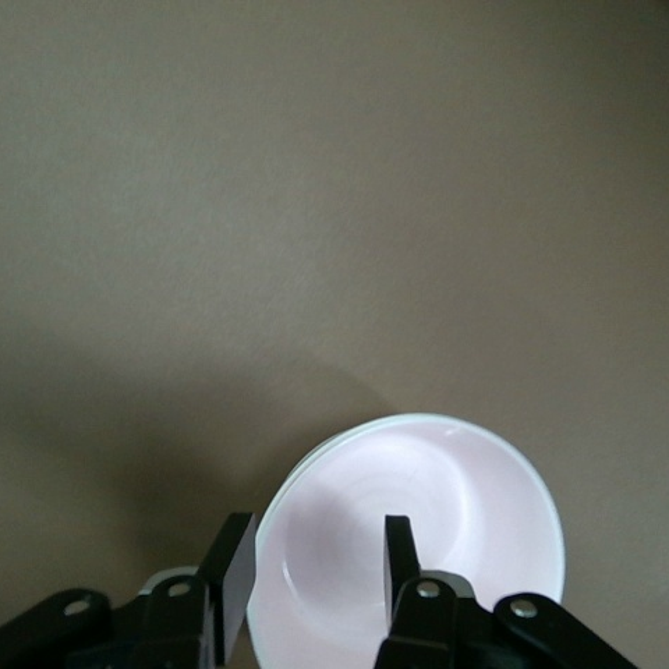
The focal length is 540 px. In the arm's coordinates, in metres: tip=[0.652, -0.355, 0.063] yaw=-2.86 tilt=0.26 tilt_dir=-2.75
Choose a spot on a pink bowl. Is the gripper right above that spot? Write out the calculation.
Pink bowl: pixel (460, 516)
Going straight down, the gripper lands at: (302, 507)
Offset right in the image ~ 0.058 m
Offset up in the image ~ -0.007 m
Image right, in the arm's axes = (cos(yaw), sin(yaw)) = (cos(-2.86), sin(-2.86)) = (-0.961, -0.278)
Image up, in the arm's axes = (-sin(yaw), cos(yaw)) = (0.278, -0.961)
Move = offset right * image right + offset up * image up = 0.058 * (-0.961, -0.278) + (-0.007) * (0.278, -0.961) = (-0.058, -0.009) m
Goal = tip + move = (0.652, -0.355) + (-0.058, -0.009) = (0.594, -0.364) m
Length of the move = sqrt((-0.058)**2 + (-0.009)**2) = 0.059 m
Lined up (within 0.02 m)? 0.059 >= 0.02, so no
